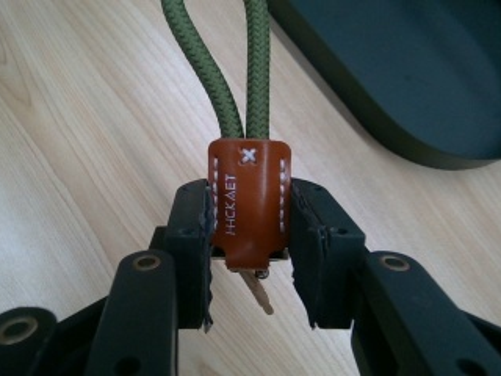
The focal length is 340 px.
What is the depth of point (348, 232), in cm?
7.5
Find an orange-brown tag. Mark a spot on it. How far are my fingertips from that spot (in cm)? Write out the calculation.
Where the fingertips would meet: at (247, 207), depth ≈ 11.2 cm
Orange-brown tag: at (249, 162), depth ≈ 9.3 cm
Forward = object depth − fingertip depth = 9.3 − 11.2 = -1.9 cm
Right of the fingertips ≈ -0.1 cm
Down from the fingertips ≈ -1.3 cm
Straight-line distance = √(forward² + right² + down²) = √((-1.9)² + (-0.1)² + (-1.3)²) = 2.3 cm
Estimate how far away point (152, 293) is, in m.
0.061
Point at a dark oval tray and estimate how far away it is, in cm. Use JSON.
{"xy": [434, 66], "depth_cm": 24.8}
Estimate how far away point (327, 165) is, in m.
0.235
